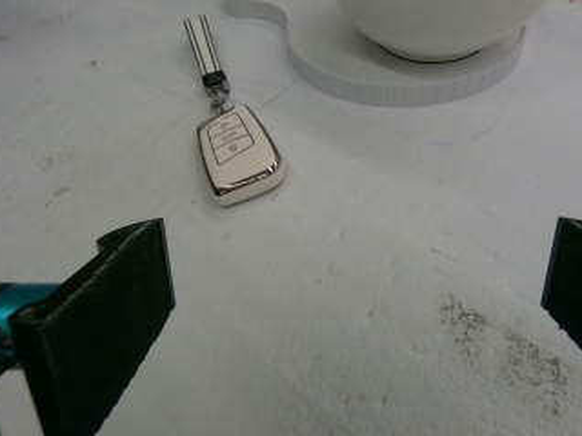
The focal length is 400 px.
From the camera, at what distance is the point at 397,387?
0.465 feet

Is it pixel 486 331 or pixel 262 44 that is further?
pixel 262 44

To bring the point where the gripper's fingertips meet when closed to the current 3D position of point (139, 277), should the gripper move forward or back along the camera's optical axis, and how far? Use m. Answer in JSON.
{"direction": "back", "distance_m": 0.028}

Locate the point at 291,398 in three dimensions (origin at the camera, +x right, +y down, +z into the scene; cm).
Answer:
(0.1, 6.6, 14.5)

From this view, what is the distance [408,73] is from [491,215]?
0.108 meters

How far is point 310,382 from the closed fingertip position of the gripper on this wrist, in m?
0.066

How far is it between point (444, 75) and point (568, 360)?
0.556 feet

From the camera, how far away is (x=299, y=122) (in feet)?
0.799

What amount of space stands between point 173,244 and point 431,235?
124 mm

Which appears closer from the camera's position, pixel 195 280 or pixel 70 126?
pixel 195 280

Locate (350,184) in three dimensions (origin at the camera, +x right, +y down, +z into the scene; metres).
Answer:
(0.031, -0.018, 0.206)

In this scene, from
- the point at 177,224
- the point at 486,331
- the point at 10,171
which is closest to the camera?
the point at 486,331

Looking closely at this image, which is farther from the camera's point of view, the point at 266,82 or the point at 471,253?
the point at 266,82

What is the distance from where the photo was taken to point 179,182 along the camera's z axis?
225mm

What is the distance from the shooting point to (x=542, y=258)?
16.4cm

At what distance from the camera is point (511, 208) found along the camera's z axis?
0.182 meters

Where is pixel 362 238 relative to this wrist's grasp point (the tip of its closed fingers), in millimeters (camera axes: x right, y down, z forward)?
(18, 3, 72)

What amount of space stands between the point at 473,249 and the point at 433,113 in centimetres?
9.8

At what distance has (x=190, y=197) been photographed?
21.7cm

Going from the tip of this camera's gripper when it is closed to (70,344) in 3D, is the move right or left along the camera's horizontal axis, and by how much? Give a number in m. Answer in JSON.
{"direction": "left", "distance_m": 0.050}

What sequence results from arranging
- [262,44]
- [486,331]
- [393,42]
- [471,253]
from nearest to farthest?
[486,331] → [471,253] → [393,42] → [262,44]

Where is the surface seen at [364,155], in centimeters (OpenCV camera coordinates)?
(4.1, -3.5, 21.8)

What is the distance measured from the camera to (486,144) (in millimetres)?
210

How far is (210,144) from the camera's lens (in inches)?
8.63

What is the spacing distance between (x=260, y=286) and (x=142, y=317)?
0.095 m

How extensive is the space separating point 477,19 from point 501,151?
0.070 meters

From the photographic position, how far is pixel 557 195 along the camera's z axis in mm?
183
